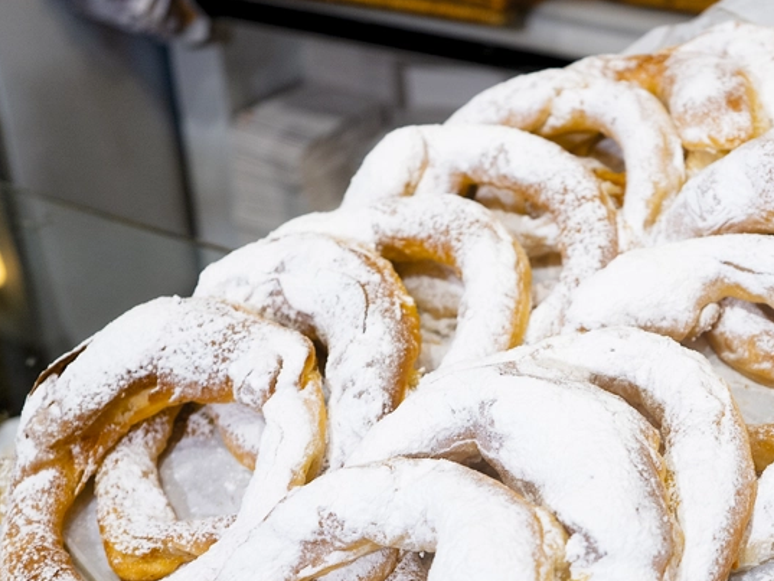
Edge to edge, the stack of white boxes spans 0.17m.
The range from the camera to the stack of white boxes is 1.44m.
